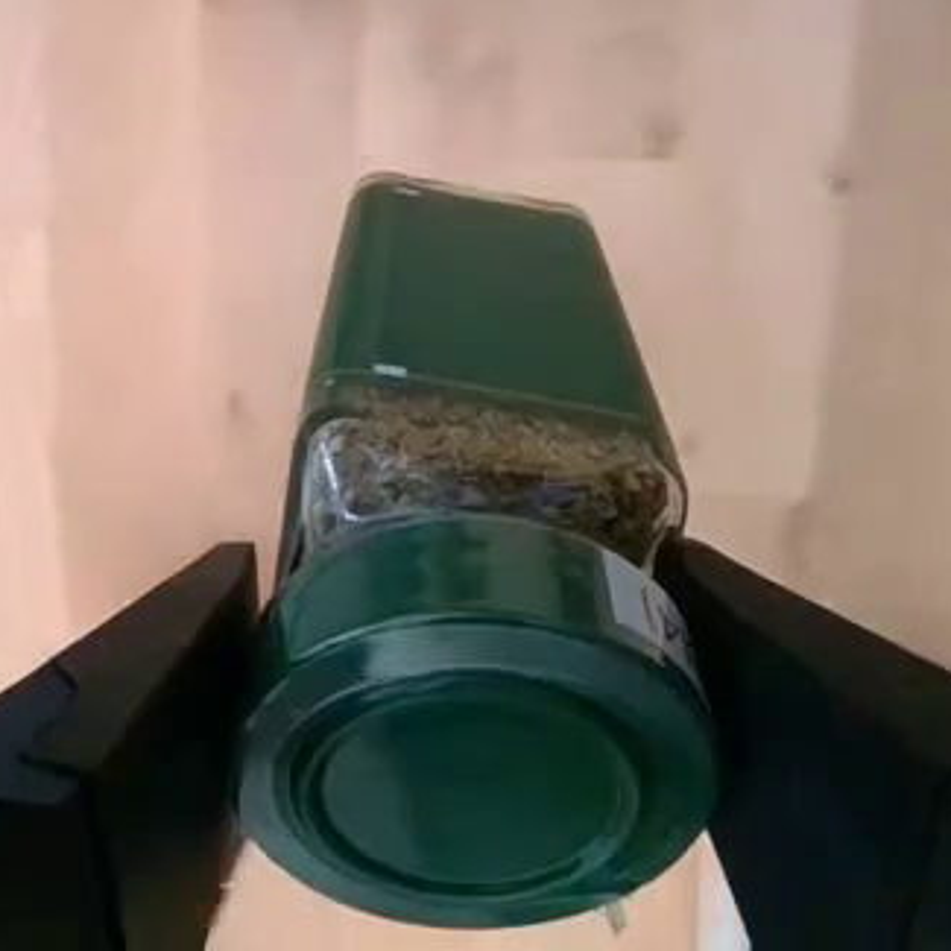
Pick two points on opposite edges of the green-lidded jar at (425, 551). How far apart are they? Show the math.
True size: about 3.8 cm
Edges: (284, 527), (664, 594)
Size in pixels = sqrt((664 - 284)^2 + (594 - 527)^2) = 386 px
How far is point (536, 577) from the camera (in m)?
0.079
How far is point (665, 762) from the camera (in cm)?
8.0
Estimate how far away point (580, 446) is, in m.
0.097
